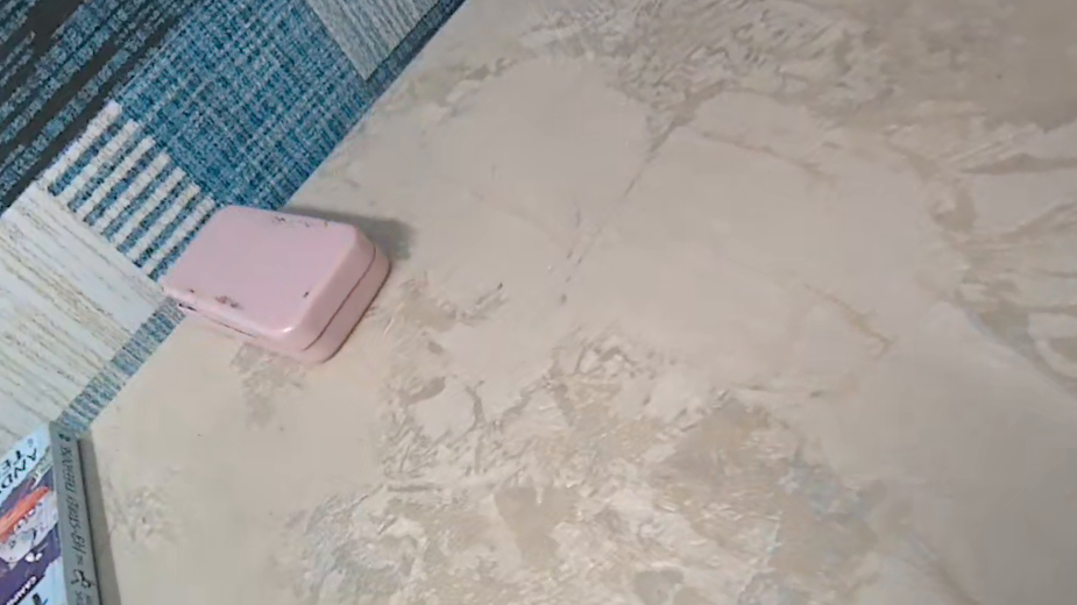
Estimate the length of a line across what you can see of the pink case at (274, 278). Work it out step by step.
Physical size ≈ 7.2 cm
Opposite edges: (246, 338), (306, 215)
Apparent size = sqrt((306 - 246)^2 + (338 - 215)^2) = 137 px
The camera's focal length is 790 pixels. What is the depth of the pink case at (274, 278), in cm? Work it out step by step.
Distance from the camera = focal length * physical size / apparent size = 790 * 7.2 / 137 = 41.5 cm
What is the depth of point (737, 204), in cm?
30.3
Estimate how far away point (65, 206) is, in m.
0.518
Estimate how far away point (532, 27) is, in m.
0.473
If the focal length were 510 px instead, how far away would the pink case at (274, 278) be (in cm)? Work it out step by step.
Distance from the camera = focal length * physical size / apparent size = 510 * 7.2 / 137 = 26.8 cm
